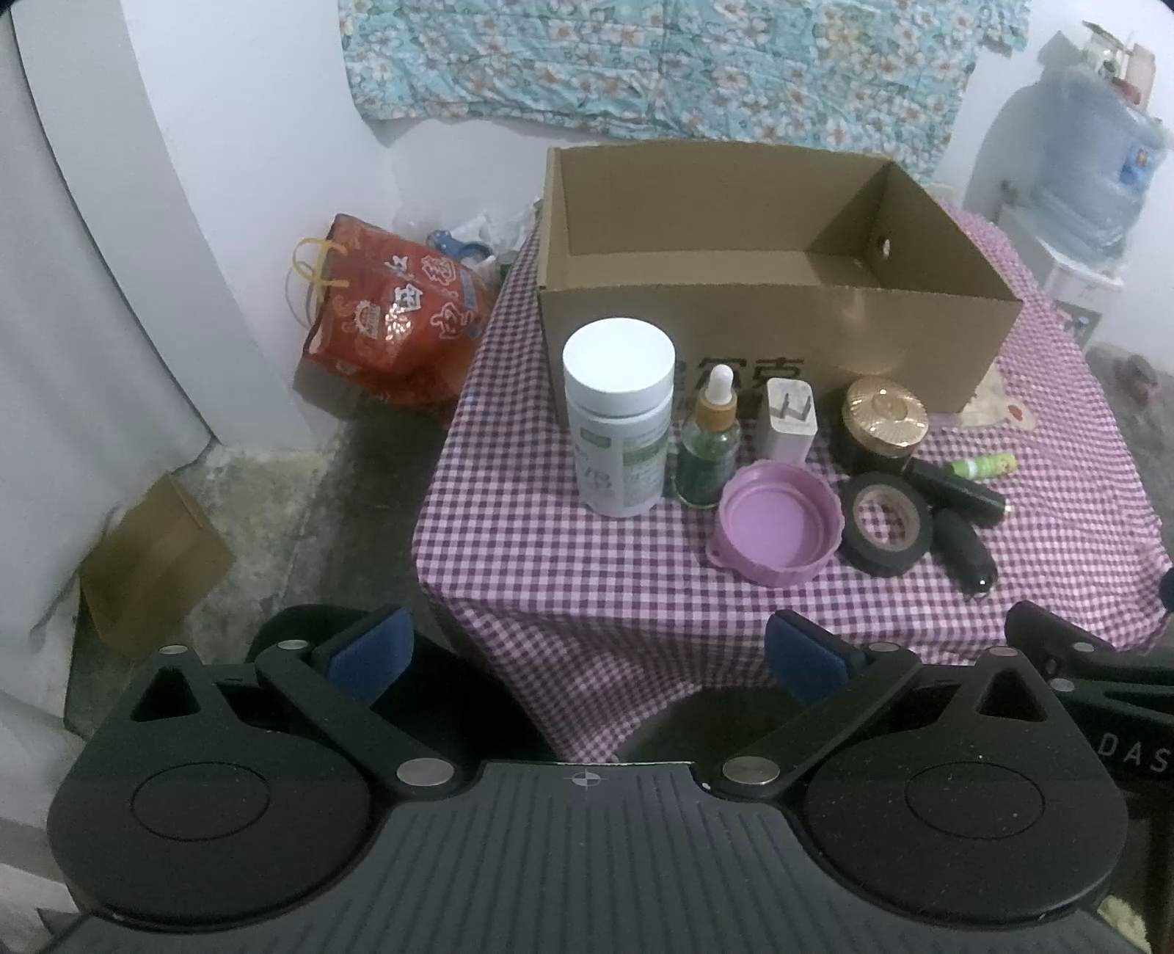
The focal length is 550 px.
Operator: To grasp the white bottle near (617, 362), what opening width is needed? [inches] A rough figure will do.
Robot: 2 in
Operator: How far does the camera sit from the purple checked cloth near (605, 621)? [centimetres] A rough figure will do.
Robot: 27 cm
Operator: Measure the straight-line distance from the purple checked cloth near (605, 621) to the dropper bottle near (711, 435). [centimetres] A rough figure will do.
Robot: 10 cm
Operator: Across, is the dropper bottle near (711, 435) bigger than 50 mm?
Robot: nope
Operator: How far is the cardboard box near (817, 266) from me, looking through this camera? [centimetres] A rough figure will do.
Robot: 43 cm
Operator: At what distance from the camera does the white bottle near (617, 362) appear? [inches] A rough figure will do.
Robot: 9 in
